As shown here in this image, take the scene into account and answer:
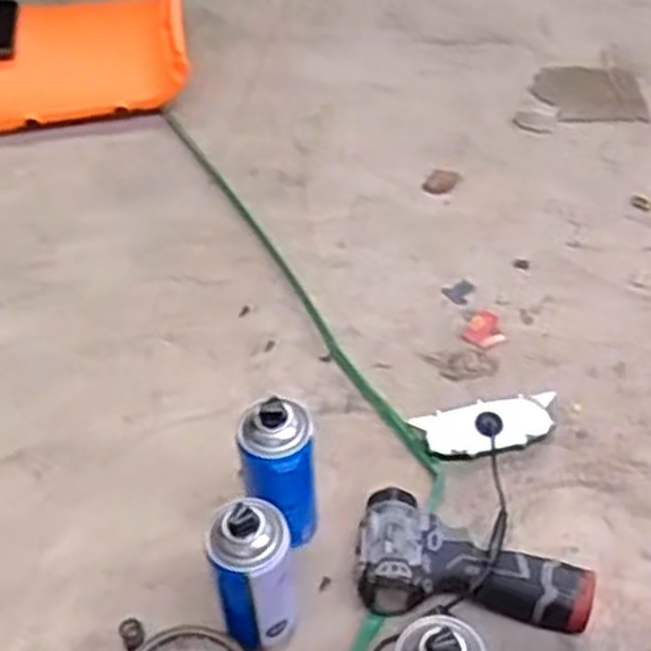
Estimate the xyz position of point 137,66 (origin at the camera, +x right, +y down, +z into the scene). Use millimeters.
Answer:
(-266, -366, 1303)

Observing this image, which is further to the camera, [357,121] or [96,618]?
[357,121]

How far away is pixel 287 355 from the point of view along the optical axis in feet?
3.298

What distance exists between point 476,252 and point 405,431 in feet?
0.968

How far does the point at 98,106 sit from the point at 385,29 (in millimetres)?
490

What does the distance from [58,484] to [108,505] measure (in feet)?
0.198

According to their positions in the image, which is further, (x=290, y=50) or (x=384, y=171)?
(x=290, y=50)

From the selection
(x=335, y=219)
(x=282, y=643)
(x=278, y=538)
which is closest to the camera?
(x=278, y=538)

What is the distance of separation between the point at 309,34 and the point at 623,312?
2.439ft

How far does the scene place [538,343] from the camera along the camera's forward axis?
1.015m

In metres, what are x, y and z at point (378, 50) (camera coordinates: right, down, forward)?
(0.083, -0.430, 1.446)

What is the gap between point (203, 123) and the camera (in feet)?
4.304

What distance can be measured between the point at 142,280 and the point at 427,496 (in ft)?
1.437

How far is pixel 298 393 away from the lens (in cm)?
97.8

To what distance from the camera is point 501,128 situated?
1288mm

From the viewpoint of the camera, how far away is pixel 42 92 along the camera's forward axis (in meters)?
1.296

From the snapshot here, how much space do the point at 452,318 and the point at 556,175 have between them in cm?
29.1

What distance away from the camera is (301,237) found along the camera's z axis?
113.4 cm

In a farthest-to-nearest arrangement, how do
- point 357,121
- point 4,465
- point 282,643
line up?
point 357,121 → point 4,465 → point 282,643

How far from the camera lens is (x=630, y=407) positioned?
947mm

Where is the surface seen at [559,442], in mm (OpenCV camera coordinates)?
(235, 117, 915)

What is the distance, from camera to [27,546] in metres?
0.856

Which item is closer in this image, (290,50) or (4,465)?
(4,465)
